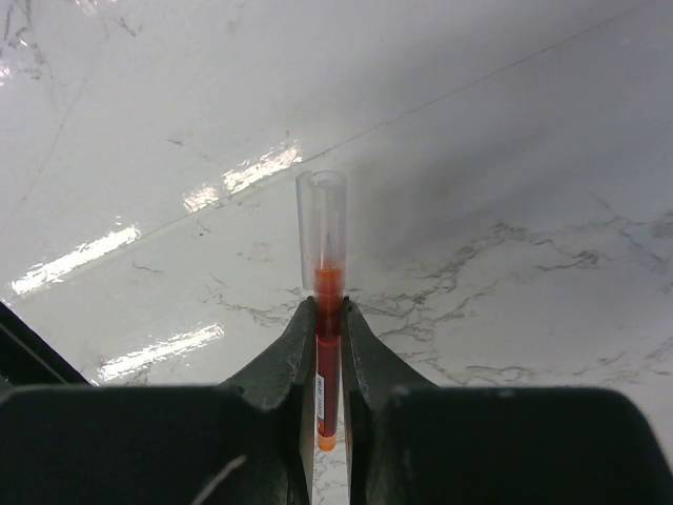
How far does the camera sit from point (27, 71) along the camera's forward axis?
0.14 metres

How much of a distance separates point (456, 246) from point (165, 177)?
0.12 metres

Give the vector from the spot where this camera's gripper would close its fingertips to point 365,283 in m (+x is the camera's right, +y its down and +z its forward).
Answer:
(0.015, -0.008, 0.028)

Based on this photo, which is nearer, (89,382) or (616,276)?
(616,276)

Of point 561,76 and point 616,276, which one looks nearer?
point 561,76

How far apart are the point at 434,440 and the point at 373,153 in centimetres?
12.6

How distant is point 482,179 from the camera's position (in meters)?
0.15

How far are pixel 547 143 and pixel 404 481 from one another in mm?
140

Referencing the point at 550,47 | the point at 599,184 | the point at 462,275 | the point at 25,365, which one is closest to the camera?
the point at 550,47

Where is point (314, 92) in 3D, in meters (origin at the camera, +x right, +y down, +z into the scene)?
(-0.007, -0.054, 0.137)

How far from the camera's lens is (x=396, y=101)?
0.14 meters

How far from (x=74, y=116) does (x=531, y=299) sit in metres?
0.19

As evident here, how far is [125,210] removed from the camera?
165 millimetres

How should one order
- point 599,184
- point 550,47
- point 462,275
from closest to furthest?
point 550,47, point 599,184, point 462,275

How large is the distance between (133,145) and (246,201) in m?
0.05

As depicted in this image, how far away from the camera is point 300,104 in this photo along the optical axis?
0.14 m

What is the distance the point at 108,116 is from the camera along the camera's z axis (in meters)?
0.14

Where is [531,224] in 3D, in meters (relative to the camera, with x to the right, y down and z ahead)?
(0.076, -0.011, 0.158)

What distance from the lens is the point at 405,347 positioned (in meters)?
0.20

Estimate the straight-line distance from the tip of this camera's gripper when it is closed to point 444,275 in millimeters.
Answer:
54

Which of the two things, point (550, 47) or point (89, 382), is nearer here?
point (550, 47)

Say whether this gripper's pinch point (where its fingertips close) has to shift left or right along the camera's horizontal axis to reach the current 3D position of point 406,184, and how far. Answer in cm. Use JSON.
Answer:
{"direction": "right", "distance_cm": 2.9}

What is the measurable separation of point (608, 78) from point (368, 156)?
0.08m

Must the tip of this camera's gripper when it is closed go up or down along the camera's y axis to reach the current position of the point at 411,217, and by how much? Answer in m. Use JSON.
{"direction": "up", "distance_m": 0.035}

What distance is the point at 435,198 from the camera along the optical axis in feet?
0.51

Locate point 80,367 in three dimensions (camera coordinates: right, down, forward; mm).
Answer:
(-134, 60, 215)

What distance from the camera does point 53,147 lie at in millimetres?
152
